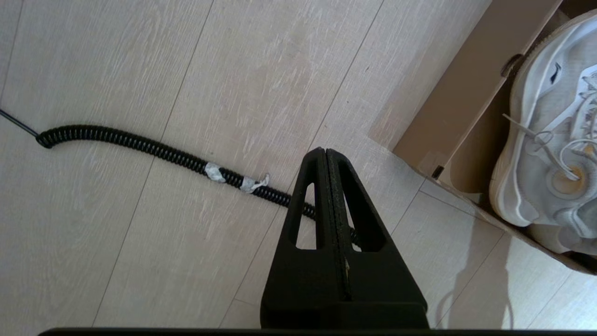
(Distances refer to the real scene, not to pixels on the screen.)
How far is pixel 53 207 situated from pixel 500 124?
0.705m

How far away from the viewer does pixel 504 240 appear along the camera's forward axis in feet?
1.773

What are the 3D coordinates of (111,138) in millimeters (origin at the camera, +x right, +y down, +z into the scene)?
(-259, -48, 419)

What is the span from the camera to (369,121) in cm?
45.9

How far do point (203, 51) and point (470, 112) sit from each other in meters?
0.364

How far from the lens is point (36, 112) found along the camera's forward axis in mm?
414

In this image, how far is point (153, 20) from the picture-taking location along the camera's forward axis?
39.7cm

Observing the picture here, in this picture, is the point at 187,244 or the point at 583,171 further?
the point at 187,244

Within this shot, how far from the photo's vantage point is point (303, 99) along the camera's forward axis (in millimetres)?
443

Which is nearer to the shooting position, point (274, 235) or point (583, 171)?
point (583, 171)

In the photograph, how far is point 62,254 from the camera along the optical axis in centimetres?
48.5

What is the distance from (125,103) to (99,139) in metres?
0.062

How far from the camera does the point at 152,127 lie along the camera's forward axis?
43.8cm

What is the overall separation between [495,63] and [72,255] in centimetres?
68.8

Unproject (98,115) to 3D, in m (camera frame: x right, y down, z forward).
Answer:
(-0.284, -0.083, 0.428)

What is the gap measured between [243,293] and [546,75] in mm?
559

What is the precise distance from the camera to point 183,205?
1.564ft

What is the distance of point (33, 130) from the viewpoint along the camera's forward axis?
0.419 meters

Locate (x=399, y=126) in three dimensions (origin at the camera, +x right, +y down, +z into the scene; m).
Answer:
(0.160, -0.072, 0.466)

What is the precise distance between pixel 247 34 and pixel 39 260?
48.7cm
